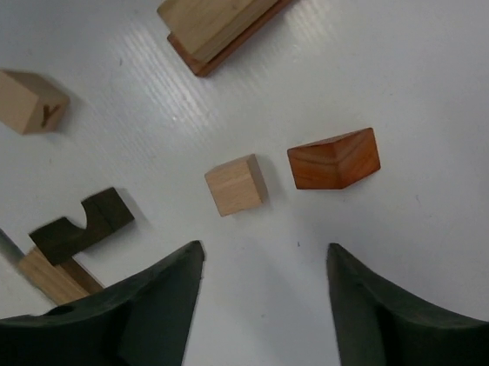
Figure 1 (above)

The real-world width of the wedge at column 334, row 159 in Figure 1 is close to 1.2 inches.
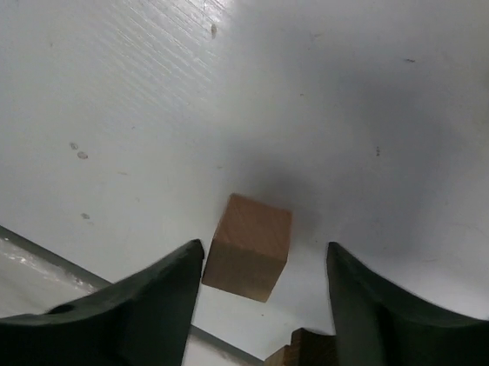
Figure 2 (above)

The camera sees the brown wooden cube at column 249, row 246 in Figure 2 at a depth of 5.2 inches.
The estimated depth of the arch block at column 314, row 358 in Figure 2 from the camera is 7.8 inches.
